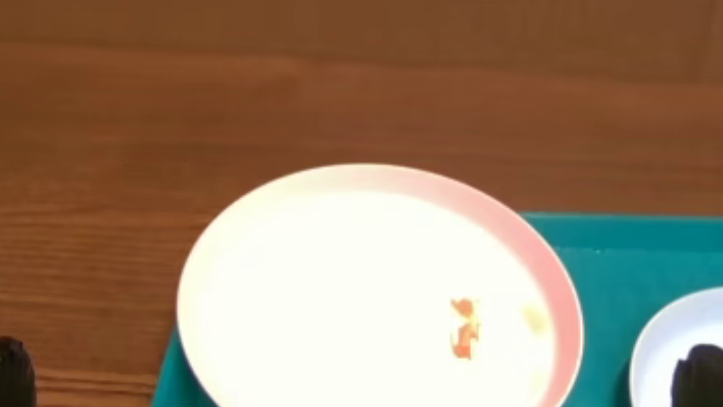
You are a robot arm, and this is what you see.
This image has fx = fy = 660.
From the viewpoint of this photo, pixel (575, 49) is 61 cm away.
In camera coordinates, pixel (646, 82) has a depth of 60 cm.
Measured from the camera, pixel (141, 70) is 57 cm away.
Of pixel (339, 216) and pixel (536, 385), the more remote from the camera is pixel (339, 216).
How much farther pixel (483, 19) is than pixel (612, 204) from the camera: 15 cm.
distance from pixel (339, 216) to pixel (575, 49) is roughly 35 cm
